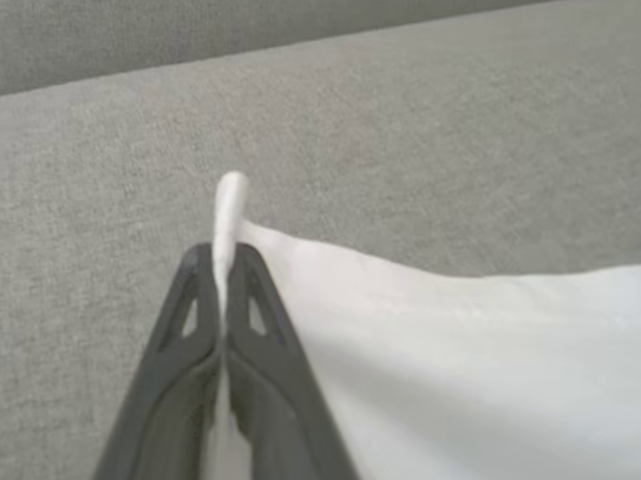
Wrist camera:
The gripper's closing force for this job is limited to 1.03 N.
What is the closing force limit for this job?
The closing force is limited to 1.03 N.
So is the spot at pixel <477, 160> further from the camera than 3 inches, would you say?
Yes
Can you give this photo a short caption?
Robot gripper pinching white cloth
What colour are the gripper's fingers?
Dark grey
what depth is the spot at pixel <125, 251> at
5.4 inches
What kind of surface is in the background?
A grey woven fabric surface
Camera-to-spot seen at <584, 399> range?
4.9 inches
